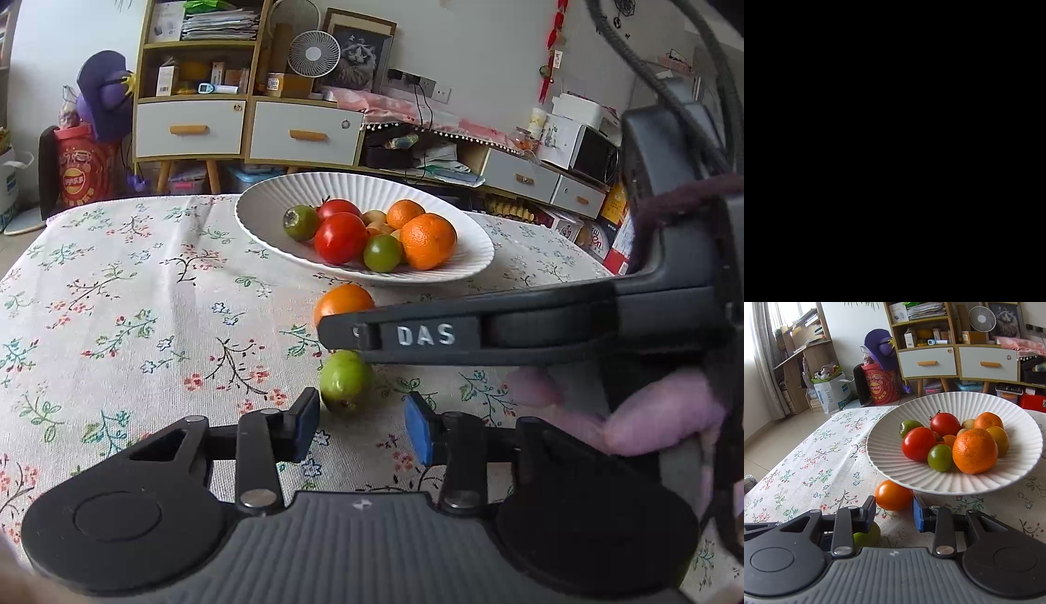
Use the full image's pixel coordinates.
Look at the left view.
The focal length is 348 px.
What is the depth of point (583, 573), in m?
0.034
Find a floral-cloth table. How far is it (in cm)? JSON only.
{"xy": [116, 297], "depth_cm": 19.6}
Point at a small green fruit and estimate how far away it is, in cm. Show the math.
Pixel: (345, 381)
Edges: (321, 370), (363, 392)
Size in pixels = √((363 - 321)² + (392 - 370)²) = 47 px
Actual size ≈ 2.2 cm
Depth = focal length × actual size / size in pixels = 348 × 2.2 / 47 = 16.3 cm
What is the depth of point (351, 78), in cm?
114.1
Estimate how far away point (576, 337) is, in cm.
7.2
